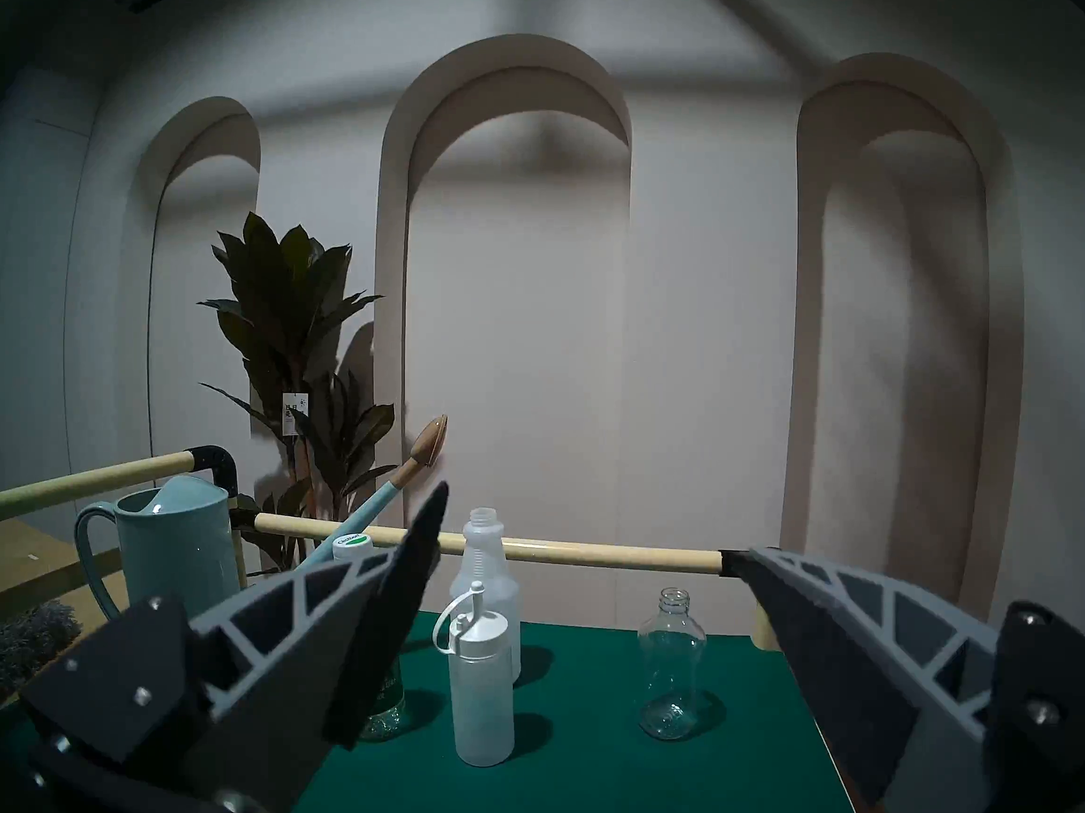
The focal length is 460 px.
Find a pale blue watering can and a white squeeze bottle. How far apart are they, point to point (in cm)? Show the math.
Pale blue watering can: at (174, 530), depth ≈ 34.7 cm
White squeeze bottle: at (479, 637), depth ≈ 34.7 cm
Gap in the image plane ≈ 29.1 cm
Depth gap = 34.7 − 34.7 = 0.0 cm
Total distance = √(gap in the image plane² + depth gap²) = √(29.1² + 0.0²) = 29.1 cm
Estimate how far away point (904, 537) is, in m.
1.528
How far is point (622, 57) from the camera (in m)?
1.283
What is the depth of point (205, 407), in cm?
168.1
